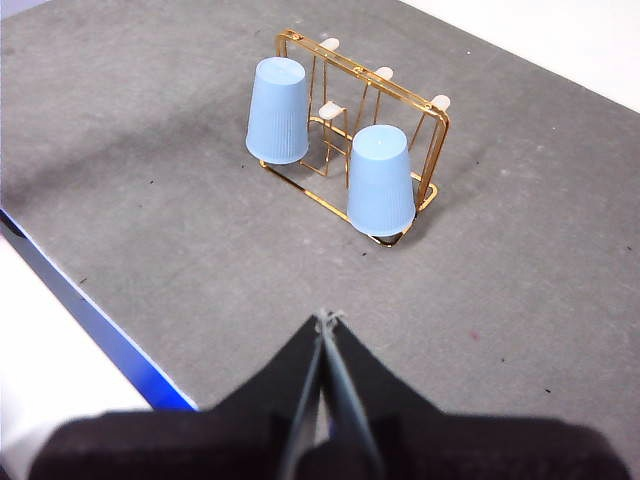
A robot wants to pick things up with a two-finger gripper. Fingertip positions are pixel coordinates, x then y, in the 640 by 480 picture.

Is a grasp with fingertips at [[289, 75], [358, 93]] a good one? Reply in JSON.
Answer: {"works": false, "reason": "slips"}

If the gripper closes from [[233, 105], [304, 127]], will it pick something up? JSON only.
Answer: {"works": false, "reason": "misses"}

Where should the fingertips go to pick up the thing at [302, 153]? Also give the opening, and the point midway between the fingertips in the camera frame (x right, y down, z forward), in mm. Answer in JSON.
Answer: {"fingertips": [[248, 104], [312, 89]], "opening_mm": 78, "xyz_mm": [-54, -163, 517]}

